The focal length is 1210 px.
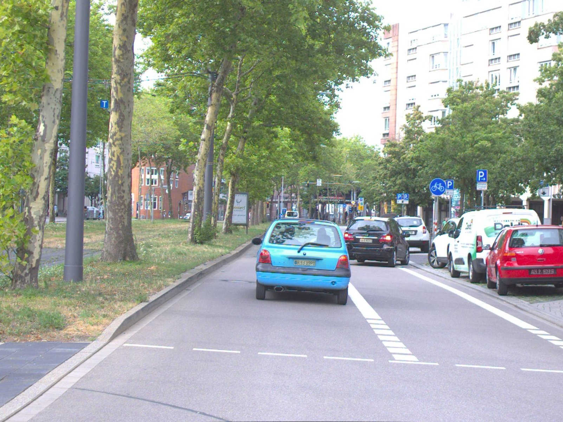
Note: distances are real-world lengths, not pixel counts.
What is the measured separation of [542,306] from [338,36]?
2530 cm

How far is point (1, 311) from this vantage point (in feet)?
47.4

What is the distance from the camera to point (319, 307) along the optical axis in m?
19.5

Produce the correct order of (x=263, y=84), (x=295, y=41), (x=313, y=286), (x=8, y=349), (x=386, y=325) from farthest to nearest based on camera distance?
(x=263, y=84)
(x=295, y=41)
(x=313, y=286)
(x=386, y=325)
(x=8, y=349)

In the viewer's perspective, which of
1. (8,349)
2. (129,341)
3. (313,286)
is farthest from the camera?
(313,286)

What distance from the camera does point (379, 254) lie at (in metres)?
38.4

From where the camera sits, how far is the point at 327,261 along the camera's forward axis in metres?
19.3

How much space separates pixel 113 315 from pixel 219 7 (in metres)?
26.7

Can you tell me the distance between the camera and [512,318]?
64.8 feet

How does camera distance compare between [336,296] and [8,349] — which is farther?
[336,296]

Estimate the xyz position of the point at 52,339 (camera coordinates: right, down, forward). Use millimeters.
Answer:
(-2478, 1384, 13114)

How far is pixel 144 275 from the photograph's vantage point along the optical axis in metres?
22.6

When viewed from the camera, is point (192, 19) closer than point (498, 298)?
No

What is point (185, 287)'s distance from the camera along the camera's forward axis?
2044 cm

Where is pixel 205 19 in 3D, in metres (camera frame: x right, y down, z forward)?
(-2.51, -6.34, 40.08)

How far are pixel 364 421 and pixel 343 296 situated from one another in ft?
34.4

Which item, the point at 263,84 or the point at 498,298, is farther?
the point at 263,84

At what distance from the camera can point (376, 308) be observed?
20.1m

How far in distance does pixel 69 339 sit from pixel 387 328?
5252mm

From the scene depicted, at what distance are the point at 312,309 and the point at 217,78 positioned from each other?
1452 inches

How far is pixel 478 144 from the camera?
185 feet

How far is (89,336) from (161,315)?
10.6 feet

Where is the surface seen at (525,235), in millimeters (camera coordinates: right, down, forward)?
(4957, 488, 24442)
